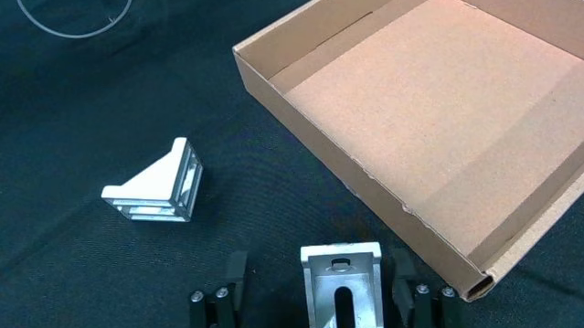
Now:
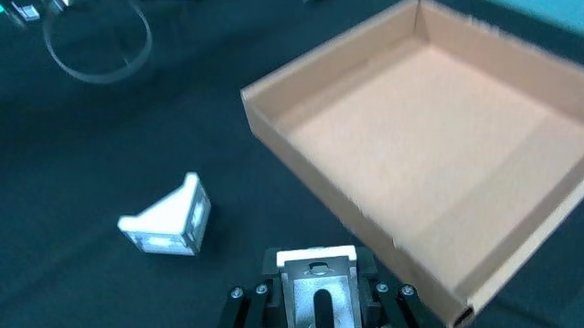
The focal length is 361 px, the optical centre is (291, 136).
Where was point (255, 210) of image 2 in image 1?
[250, 174]
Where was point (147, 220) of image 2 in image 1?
[133, 188]
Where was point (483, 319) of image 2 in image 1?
[500, 287]
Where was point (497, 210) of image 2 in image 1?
[517, 170]
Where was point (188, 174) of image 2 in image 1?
[177, 140]
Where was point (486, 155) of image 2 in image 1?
[505, 110]
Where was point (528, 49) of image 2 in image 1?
out of view
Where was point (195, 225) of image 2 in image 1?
[185, 190]
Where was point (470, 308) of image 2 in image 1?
[489, 277]
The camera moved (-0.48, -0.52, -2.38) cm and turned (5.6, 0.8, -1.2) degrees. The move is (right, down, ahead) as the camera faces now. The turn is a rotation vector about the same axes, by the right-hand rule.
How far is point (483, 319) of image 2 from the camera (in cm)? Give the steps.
Match in image 1: (500, 287)
Lens distortion: small
With the camera's turn undone = (500, 287) rotated by (-5.6, -0.8, 1.2) degrees = (499, 333)
Shift in x = 499 - 483 = 16 px
Pixels from centre = 499 - 291 = 208 px
Depth = (focal length × move right - pixels from centre × move ahead) / shift = (361 × (-0.48) - 208 × (-2.38)) / 16 = (-173.28 - (-495.04)) / 16 = 321.76 / 16 = 20.1 cm
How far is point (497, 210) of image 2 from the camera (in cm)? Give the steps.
Match in image 1: (517, 170)
Lens distortion: small
With the camera's turn undone = (517, 170) rotated by (-5.6, -0.8, 1.2) degrees = (512, 210)
Shift in x = 512 - 497 = 15 px
Pixels from centre = 512 - 291 = 221 px
Depth = (focal length × move right - pixels from centre × move ahead) / shift = (361 × (-0.48) - 221 × (-2.38)) / 15 = (-173.28 - (-525.98)) / 15 = 352.7 / 15 = 23.5 cm
